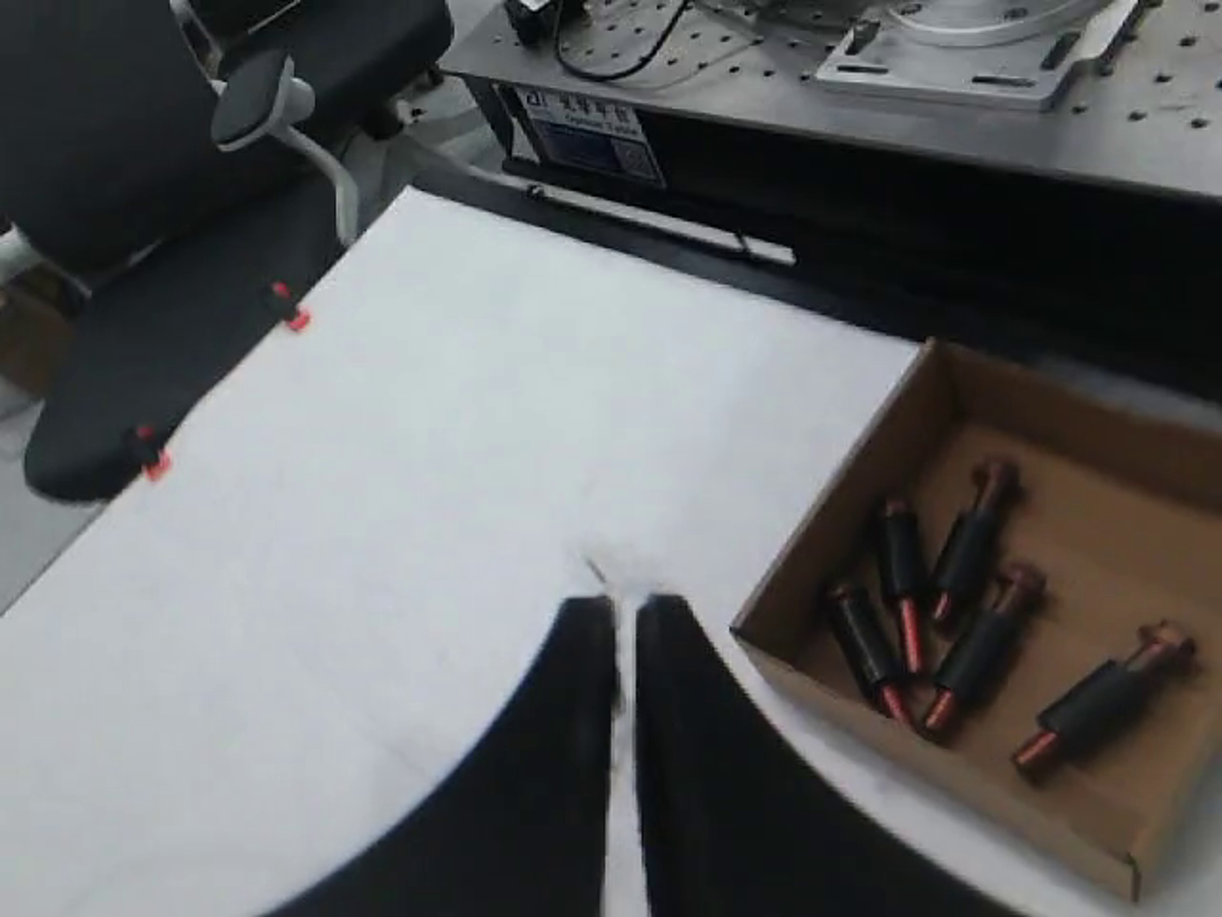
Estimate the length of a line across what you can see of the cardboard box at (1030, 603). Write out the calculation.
Actual size ≈ 15.1 cm
Opposite edges: (925, 779), (1144, 416)
Size in the image = √((1144 - 925)² + (779 - 416)²) = 424 px
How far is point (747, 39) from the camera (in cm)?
54.8
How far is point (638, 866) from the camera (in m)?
0.360
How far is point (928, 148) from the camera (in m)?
0.438
